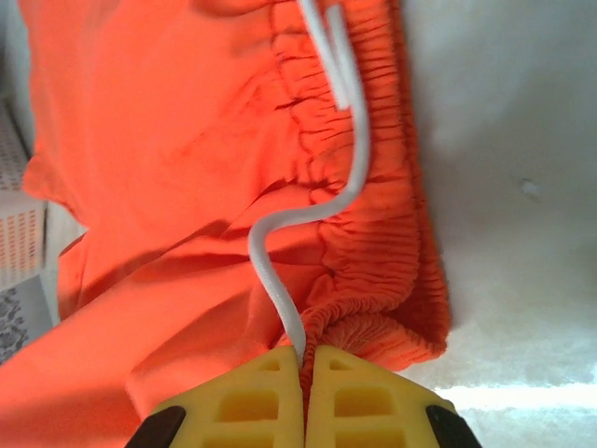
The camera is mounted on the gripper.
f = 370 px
Comparing the white drawstring at pixel (359,159) and point (61,179), the smaller distance from the camera belongs to the white drawstring at pixel (359,159).
Comparing point (113,106) and point (318,74), the smaller distance from the camera belongs to point (318,74).
Comparing point (390,86) and point (225,137), the smaller distance from the camera belongs to point (390,86).
